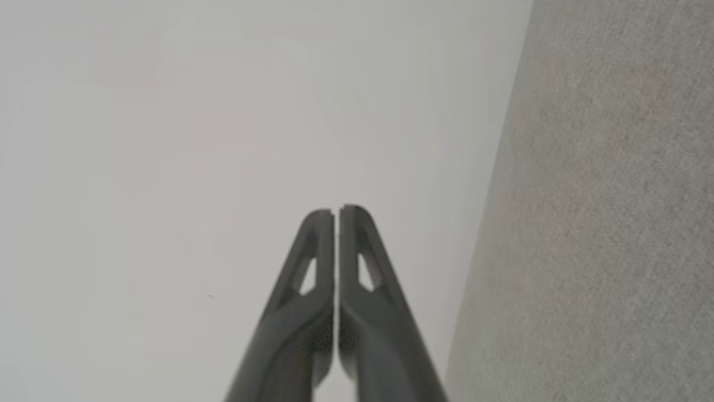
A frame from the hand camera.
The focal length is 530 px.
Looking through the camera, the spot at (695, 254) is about 20.7 cm away.
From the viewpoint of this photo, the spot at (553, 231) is 32.9 cm away.
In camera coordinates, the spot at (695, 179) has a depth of 20.4 cm.
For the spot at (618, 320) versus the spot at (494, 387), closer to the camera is the spot at (618, 320).
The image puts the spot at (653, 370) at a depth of 23.4 cm.
